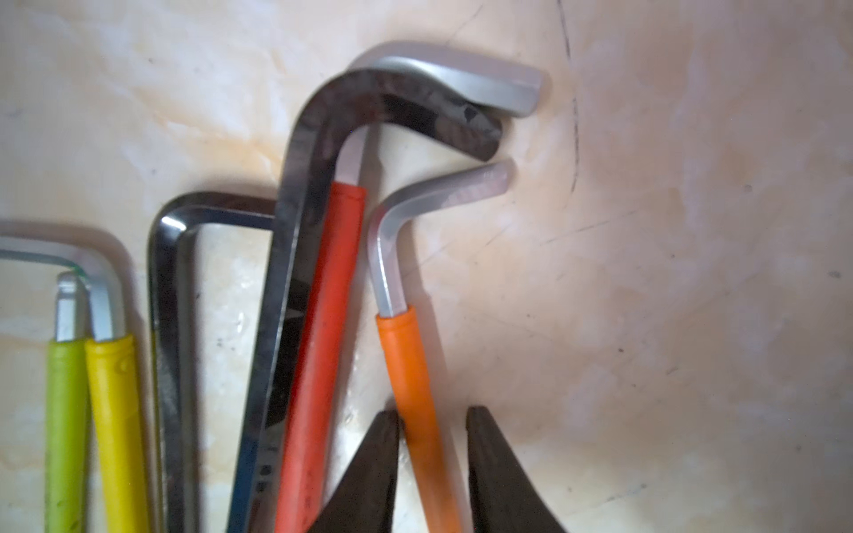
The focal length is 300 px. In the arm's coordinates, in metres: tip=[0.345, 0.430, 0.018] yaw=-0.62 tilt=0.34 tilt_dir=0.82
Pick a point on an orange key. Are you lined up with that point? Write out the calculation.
Orange key: pixel (409, 364)
Going straight down, the gripper lands at: (442, 437)
Offset right in the picture ≈ -0.010 m
Offset up in the picture ≈ 0.025 m
Picture right, in the arm's axes = (cos(yaw), sin(yaw)) = (cos(-0.62), sin(-0.62)) = (0.814, -0.581)
Picture up, in the arm's axes = (-sin(yaw), cos(yaw)) = (0.581, 0.814)
Move = offset right × picture right + offset up × picture up = -0.010 × (0.814, -0.581) + 0.025 × (0.581, 0.814) = (0.006, 0.026) m
Target = tip + move = (0.345, 0.430) + (0.006, 0.026) = (0.351, 0.456) m
Length of the move = √(0.006² + 0.026²) = 0.027 m
Lined up (within 0.02 m)? 0.027 ≥ 0.02, so no
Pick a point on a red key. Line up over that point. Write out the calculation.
Red key: pixel (322, 324)
Going straight down, the gripper lands at: (442, 437)
Offset right in the picture ≈ -0.033 m
Offset up in the picture ≈ 0.037 m
Picture right, in the arm's axes = (cos(yaw), sin(yaw)) = (cos(-0.62), sin(-0.62)) = (0.814, -0.581)
Picture up, in the arm's axes = (-sin(yaw), cos(yaw)) = (0.581, 0.814)
Move = offset right × picture right + offset up × picture up = -0.033 × (0.814, -0.581) + 0.037 × (0.581, 0.814) = (-0.005, 0.049) m
Target = tip + move = (0.345, 0.430) + (-0.005, 0.049) = (0.340, 0.479) m
Length of the move = √((-0.005)² + 0.049²) = 0.049 m
Lined up before the move (within 0.02 m)? 0.049 ≥ 0.02, so no
